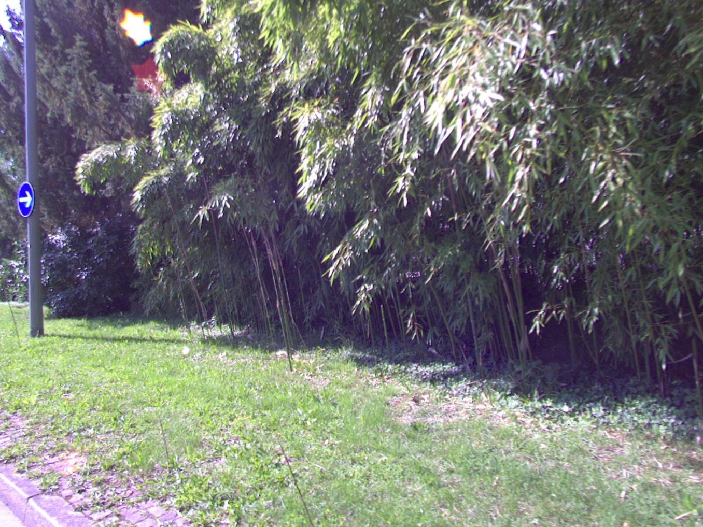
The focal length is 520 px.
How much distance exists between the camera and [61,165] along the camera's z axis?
13502 millimetres

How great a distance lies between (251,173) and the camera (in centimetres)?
691

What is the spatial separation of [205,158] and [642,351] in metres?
5.81

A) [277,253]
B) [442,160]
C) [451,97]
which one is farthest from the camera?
[277,253]

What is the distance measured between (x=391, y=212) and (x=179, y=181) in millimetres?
4201

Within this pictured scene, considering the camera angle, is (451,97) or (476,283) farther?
(476,283)

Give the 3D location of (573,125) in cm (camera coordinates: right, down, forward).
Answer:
(109, -67, 264)

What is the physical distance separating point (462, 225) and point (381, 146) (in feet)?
4.68

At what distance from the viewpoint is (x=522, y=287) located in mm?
5043

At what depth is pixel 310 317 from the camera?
7.83 metres

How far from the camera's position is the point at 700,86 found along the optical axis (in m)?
3.47

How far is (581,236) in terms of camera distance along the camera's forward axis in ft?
13.7

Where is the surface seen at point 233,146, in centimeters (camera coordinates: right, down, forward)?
(-156, -148, 665)

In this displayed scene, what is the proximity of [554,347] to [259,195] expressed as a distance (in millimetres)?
4401

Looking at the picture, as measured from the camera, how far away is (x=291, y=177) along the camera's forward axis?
664 centimetres

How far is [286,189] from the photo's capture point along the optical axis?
675 cm

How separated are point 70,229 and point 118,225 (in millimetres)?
1052

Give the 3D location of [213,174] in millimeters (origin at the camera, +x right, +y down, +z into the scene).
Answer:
(-2115, -1313, 7734)

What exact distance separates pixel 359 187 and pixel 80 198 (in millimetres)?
8504

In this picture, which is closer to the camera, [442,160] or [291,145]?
[442,160]

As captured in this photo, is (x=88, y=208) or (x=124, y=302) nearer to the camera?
(x=88, y=208)

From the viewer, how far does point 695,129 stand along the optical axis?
9.72ft

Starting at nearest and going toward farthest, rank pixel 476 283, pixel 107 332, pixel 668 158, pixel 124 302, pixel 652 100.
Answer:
pixel 652 100 < pixel 668 158 < pixel 476 283 < pixel 107 332 < pixel 124 302
